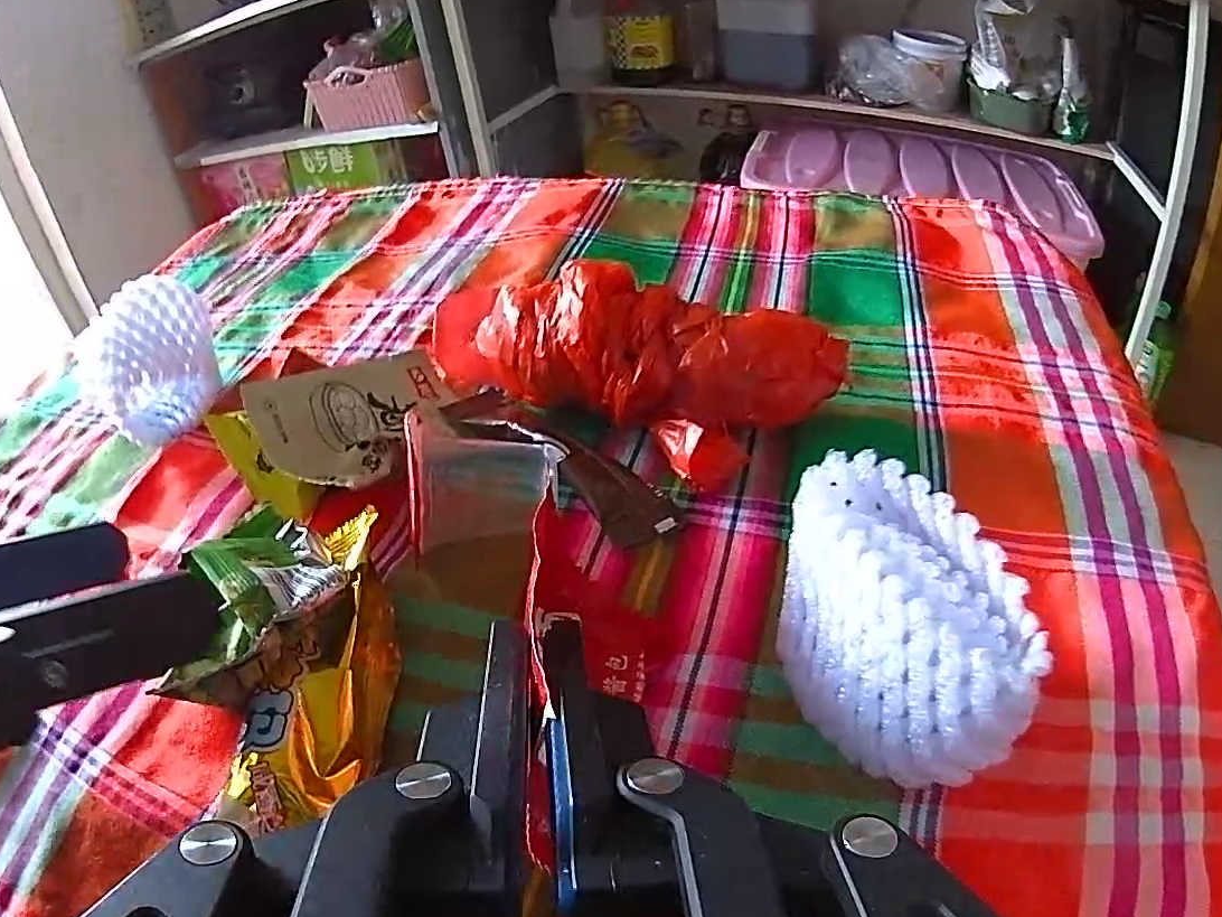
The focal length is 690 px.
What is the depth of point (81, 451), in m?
0.290
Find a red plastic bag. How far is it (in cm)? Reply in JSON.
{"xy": [609, 344], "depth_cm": 20.7}
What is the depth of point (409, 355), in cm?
26.3
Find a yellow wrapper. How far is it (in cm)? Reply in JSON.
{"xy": [310, 738], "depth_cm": 14.7}
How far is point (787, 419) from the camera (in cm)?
20.5
